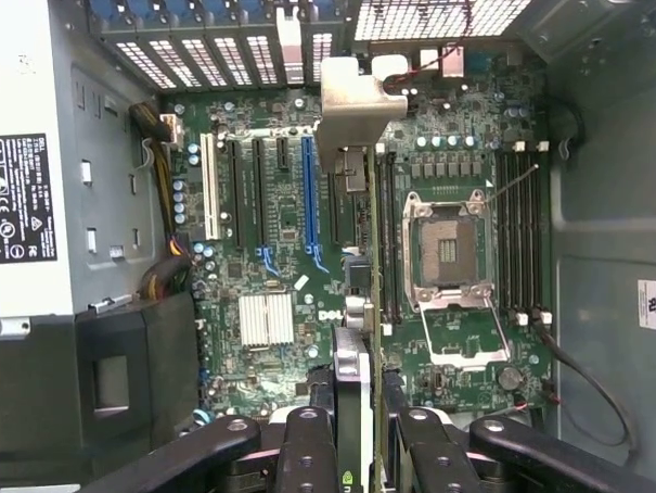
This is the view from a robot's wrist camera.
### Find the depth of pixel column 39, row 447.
0.217 metres

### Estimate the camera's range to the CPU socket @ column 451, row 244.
0.364 metres

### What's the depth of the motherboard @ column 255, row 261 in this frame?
0.362 metres

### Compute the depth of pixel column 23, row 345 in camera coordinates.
0.215 metres

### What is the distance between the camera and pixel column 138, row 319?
0.245 metres

